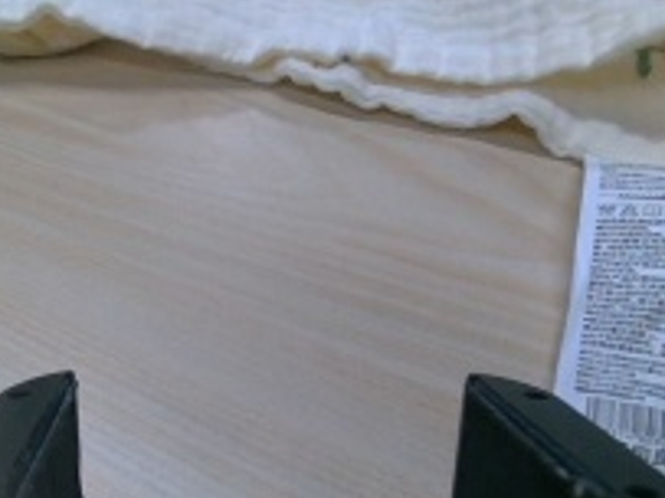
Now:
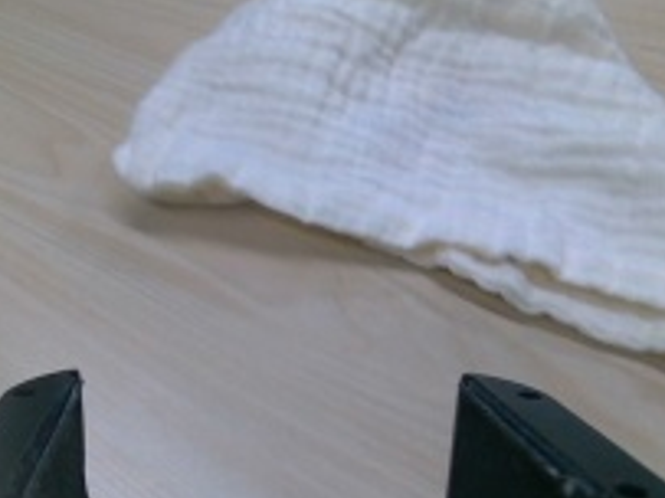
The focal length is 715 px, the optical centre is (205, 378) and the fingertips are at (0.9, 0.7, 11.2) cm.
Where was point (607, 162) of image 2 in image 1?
out of view
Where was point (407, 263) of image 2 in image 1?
[250, 82]
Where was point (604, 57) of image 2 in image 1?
out of view
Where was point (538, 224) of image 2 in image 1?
[370, 28]
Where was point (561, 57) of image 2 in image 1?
out of view
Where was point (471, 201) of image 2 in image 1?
[306, 17]
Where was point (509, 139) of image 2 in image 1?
out of view
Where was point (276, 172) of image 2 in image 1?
[112, 4]
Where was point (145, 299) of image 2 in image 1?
out of view
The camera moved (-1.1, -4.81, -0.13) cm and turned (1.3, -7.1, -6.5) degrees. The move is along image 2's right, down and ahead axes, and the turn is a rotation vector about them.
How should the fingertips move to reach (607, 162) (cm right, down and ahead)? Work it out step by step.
Same point in image 1: out of view, so can't triangulate
Depth by eye ~ 21.6 cm
Right of the camera ~ 12.3 cm
Down from the camera ~ -6.6 cm
Offset = (right, down, depth) - fingertips = (12.3, -6.6, 21.6) - (0.9, 0.7, 11.2) = (11.4, -7.3, 10.4) cm
Between the fingers? no
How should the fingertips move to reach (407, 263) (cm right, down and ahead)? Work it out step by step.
Same point in image 1: (250, 82)
Lens distortion: small
Corrected for the turn = (250, 82) rotated by (-1.3, 7.1, 6.5) degrees = (372, 108)
Disparity in y = 108 - 263 = -155 px
Pixels from centre = 108 - 378 = -270 px
Depth = (focal length * move down - pixels from centre * move ahead) / disparity = (715 * (-4.81) - (-270) * (-0.13)) / (-155) = (-3439.15 - 35.1) / (-155) = -3474.25 / (-155) = 22.4 cm
Right of the camera = (x - centre x) * depth / focal length = (407 - 205) * 22.4 / 715 = 6.3 cm
Down from the camera = (y - centre y) * depth / focal length = (263 - 378) * 22.4 / 715 = -3.6 cm
Offset = (right, down, depth) - fingertips = (6.3, -3.6, 22.4) - (0.9, 0.7, 11.2) = (5.4, -4.3, 11.2) cm
Between the fingers? no
